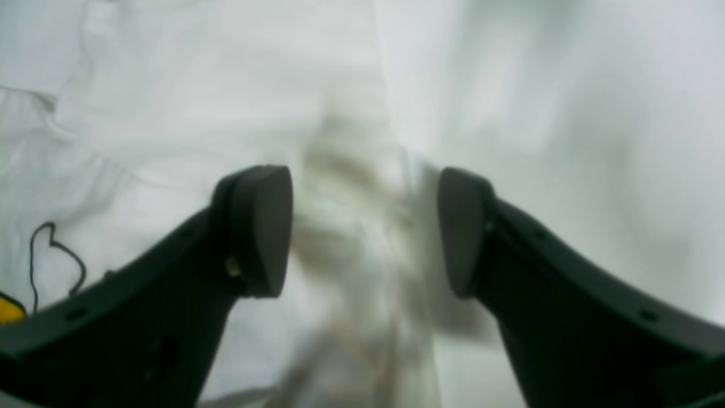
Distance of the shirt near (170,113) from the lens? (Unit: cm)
17.9 centimeters

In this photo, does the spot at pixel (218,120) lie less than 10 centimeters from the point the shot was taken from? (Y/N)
N

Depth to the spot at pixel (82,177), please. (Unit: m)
0.183 meters

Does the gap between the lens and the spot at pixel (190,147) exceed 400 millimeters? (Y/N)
N

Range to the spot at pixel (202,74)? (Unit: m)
0.178 meters

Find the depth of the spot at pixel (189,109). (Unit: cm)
17.8 centimeters

